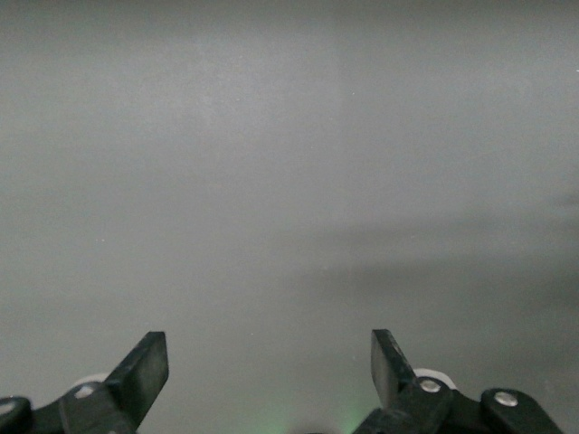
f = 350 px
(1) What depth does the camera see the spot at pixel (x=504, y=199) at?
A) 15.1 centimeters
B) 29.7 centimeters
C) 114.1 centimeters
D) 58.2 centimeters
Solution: D) 58.2 centimeters
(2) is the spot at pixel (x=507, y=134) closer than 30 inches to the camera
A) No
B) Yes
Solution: B) Yes
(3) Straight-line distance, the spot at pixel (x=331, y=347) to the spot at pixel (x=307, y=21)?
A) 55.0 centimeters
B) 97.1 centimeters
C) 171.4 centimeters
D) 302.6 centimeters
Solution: A) 55.0 centimeters
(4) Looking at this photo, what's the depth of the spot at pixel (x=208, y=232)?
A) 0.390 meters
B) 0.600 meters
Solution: B) 0.600 meters
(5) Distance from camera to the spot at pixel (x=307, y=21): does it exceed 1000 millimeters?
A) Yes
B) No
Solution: B) No
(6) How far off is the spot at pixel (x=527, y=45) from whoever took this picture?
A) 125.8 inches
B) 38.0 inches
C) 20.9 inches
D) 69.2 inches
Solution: C) 20.9 inches
